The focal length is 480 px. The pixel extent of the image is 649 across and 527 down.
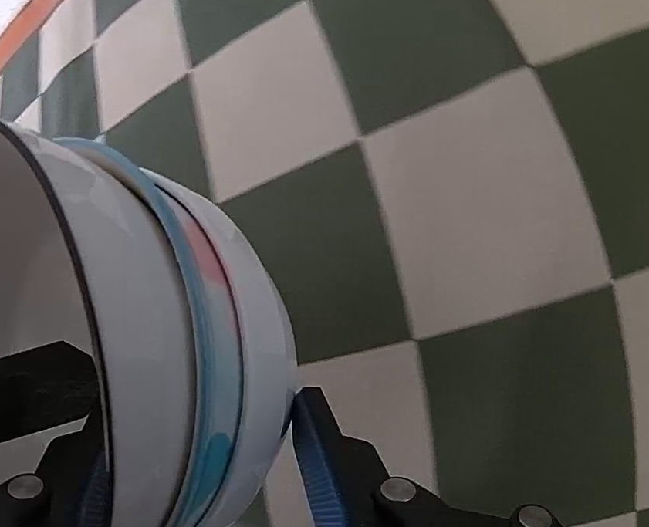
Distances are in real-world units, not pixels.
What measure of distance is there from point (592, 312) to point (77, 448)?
5.38 inches

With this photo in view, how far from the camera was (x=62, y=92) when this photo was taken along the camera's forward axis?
0.848 feet

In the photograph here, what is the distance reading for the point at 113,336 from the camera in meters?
0.068

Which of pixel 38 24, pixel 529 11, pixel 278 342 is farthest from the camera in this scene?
pixel 38 24

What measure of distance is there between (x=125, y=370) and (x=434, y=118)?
12.5 cm

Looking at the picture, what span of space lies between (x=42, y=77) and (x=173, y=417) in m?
0.306

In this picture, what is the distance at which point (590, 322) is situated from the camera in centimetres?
12.4

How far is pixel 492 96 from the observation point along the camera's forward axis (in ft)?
0.466

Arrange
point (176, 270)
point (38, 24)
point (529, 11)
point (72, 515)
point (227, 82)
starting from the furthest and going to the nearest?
point (38, 24) > point (227, 82) > point (529, 11) > point (176, 270) > point (72, 515)

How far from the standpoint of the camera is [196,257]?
9.5cm

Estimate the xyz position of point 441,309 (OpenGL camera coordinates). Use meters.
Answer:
(0.037, -0.014, -0.146)

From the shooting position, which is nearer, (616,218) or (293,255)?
(616,218)

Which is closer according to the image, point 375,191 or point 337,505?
point 337,505

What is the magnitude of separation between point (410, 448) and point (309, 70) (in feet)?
0.460

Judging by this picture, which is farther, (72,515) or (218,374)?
(218,374)

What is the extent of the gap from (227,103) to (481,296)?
128mm

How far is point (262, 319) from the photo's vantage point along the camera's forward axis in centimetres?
10.9

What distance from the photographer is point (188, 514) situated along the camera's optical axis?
3.29 inches

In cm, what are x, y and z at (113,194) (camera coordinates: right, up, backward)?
(-3.9, 1.3, -8.3)

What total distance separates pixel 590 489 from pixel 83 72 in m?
0.321

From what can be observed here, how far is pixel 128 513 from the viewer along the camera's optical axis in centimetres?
6.9

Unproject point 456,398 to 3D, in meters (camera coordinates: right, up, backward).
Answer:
(0.042, -0.041, -0.140)

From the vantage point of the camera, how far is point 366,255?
15.9 centimetres
